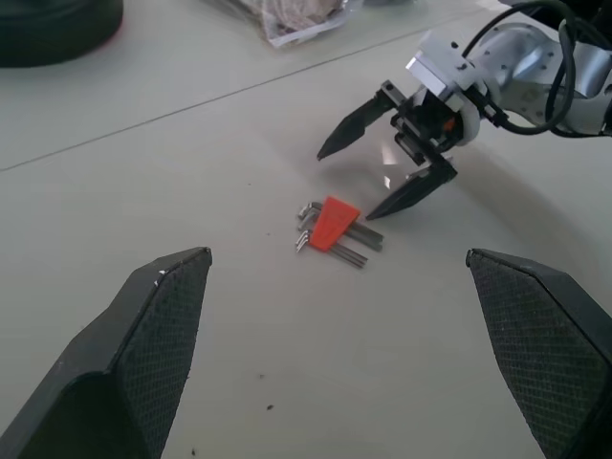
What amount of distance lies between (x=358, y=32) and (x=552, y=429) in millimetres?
528

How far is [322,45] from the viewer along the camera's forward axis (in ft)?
1.518

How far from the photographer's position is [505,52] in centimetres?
28.8

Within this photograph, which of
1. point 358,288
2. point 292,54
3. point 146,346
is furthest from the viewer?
point 292,54

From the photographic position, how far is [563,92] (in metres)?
0.273

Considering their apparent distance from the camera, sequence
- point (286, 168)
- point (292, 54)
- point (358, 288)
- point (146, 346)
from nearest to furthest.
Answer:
point (146, 346) → point (358, 288) → point (286, 168) → point (292, 54)

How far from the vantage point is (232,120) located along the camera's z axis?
34.7cm

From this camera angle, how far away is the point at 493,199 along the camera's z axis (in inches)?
13.55

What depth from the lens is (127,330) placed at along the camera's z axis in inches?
2.44

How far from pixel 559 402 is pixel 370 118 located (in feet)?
0.911

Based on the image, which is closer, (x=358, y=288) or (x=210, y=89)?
(x=358, y=288)

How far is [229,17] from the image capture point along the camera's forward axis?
18.23 inches

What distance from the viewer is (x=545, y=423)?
0.231 feet

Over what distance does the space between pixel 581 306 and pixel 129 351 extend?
0.078m

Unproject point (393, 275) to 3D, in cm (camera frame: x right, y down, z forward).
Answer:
(6.4, 3.2, 27.3)

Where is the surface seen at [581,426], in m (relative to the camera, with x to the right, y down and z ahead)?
(0.046, 0.032, 0.061)

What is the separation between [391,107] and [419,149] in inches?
1.73

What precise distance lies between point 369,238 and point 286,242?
6.4 cm

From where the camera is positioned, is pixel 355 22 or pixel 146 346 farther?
pixel 355 22

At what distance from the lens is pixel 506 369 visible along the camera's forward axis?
0.283 feet

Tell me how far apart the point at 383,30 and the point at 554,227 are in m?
0.349

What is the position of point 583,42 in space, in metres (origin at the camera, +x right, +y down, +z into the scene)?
(0.219, -0.149, 0.292)

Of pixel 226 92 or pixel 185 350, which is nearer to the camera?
pixel 185 350
